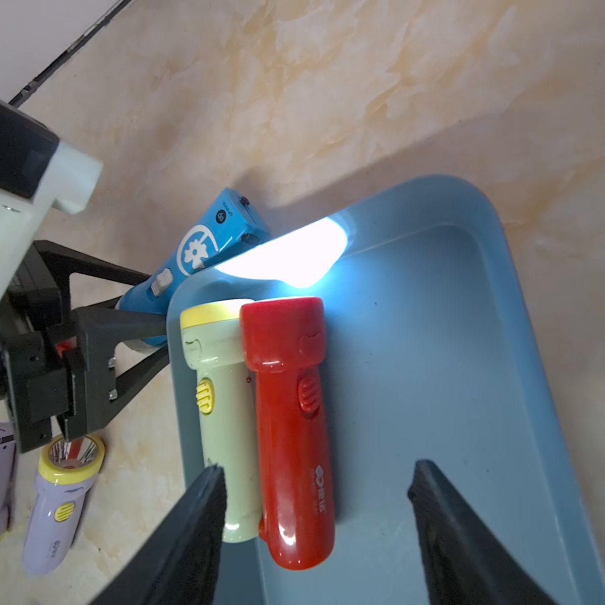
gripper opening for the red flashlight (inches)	1.4
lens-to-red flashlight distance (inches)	6.6
